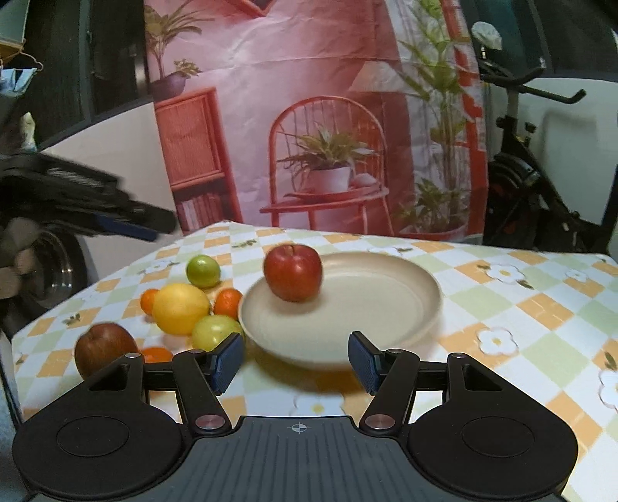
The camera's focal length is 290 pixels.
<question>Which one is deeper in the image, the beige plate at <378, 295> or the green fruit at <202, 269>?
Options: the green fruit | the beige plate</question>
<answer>the green fruit</answer>
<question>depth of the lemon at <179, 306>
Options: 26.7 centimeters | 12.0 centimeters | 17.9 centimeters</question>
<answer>26.7 centimeters</answer>
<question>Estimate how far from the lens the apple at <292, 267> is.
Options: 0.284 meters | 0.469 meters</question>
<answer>0.284 meters</answer>
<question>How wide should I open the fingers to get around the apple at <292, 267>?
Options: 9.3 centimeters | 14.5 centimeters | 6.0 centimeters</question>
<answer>6.0 centimeters</answer>
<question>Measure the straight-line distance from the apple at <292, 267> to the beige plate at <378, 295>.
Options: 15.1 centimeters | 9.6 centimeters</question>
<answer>9.6 centimeters</answer>
